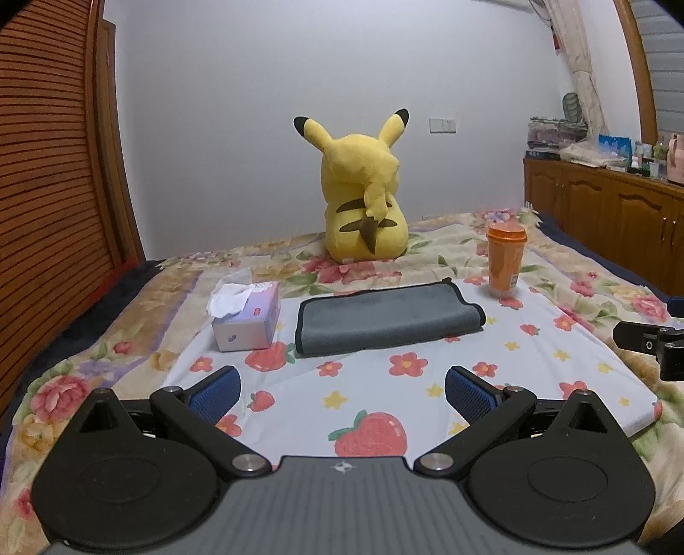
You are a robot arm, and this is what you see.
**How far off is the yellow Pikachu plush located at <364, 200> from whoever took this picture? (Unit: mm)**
791 millimetres

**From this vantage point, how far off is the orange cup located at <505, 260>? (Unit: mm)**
537 millimetres

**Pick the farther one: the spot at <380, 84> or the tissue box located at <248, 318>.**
The spot at <380, 84>

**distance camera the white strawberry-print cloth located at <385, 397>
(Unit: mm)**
373 millimetres

